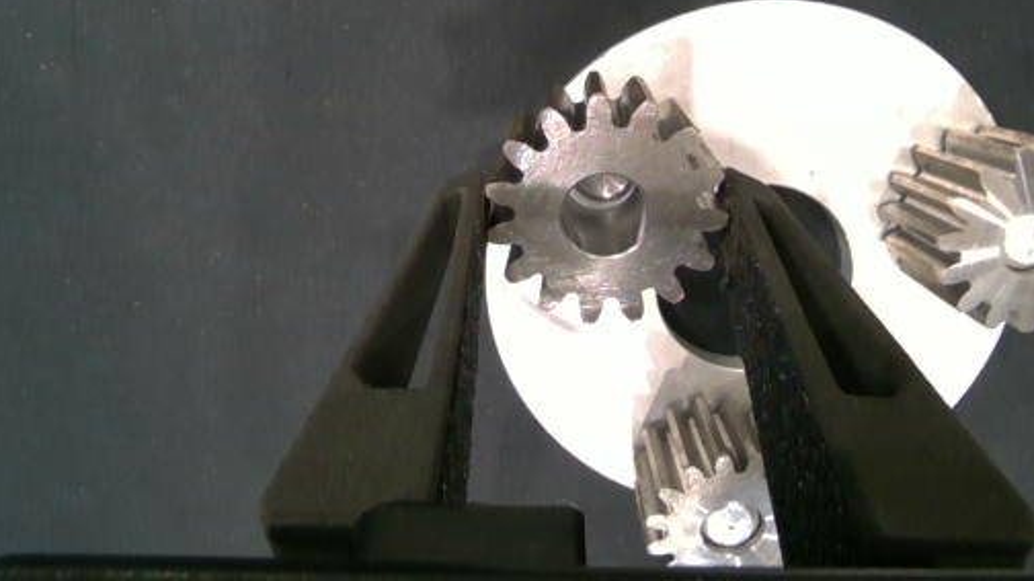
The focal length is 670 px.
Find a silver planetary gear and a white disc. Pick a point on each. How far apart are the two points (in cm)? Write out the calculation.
Silver planetary gear: pixel (653, 187), depth ≈ 11.2 cm
White disc: pixel (813, 89), depth ≈ 15.6 cm
Gap in the image plane ≈ 5.1 cm
Depth gap = 15.6 - 11.2 = 4.4 cm
Straight-line distance = sqrt(gap in the image plane^2 + depth gap^2) = sqrt(5.1^2 + 4.4^2) = 6.7 cm
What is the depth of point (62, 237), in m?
0.172
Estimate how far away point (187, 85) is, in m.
0.163
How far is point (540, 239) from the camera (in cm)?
11.6
